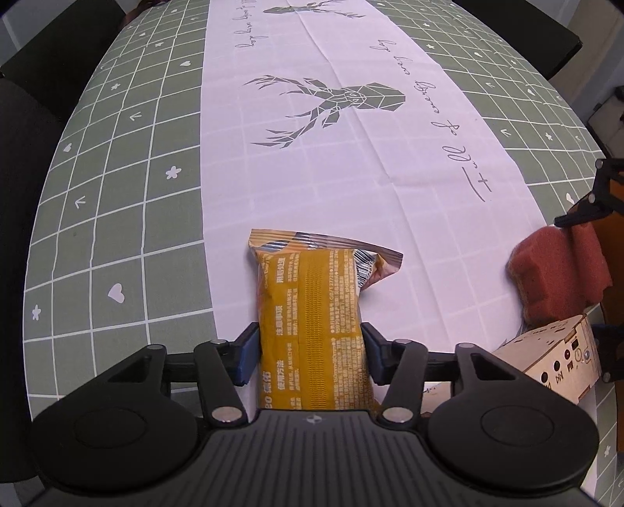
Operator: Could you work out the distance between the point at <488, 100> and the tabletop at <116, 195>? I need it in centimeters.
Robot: 41.5 cm.
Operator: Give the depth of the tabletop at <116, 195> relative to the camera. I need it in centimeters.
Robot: 19.9 cm.
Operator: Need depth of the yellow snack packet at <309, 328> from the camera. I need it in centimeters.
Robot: 12.7 cm.
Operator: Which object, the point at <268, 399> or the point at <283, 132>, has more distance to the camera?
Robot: The point at <283, 132>.
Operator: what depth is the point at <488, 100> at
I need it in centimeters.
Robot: 27.3 cm.
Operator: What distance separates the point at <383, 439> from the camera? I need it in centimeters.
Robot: 5.1 cm.
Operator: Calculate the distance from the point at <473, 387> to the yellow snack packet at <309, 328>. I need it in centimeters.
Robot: 7.7 cm.
